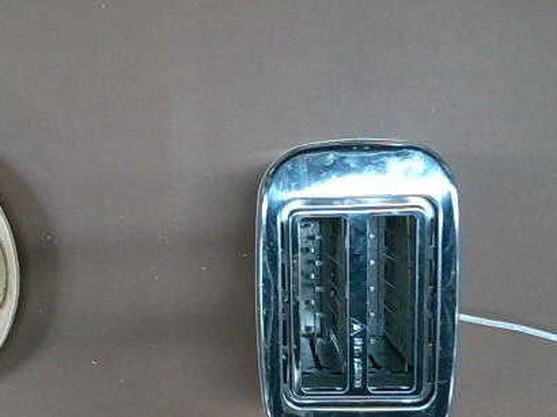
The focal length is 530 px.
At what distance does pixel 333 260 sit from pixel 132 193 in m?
0.25

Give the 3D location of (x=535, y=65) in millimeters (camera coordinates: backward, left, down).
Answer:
(-582, -264, -146)

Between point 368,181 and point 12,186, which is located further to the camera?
point 12,186

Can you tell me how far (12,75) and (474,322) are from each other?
581 millimetres

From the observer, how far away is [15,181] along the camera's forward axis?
1.895ft

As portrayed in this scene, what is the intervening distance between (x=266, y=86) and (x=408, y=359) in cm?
31.4

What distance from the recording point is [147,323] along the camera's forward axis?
586mm

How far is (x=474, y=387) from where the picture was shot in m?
0.60

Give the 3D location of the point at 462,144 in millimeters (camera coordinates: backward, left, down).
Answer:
(-584, -193, -66)

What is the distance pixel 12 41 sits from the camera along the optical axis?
0.57 meters

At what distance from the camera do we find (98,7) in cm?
57.0

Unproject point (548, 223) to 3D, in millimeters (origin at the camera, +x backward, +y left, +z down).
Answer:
(-589, -286, 17)

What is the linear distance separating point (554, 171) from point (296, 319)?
13.68 inches

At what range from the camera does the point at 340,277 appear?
0.43 metres

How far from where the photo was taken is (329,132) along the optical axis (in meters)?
0.58

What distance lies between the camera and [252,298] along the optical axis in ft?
1.92

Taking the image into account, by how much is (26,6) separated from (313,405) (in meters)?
0.51

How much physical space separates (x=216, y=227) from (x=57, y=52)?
0.856 feet

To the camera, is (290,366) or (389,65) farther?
(389,65)

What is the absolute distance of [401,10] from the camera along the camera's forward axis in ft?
1.89
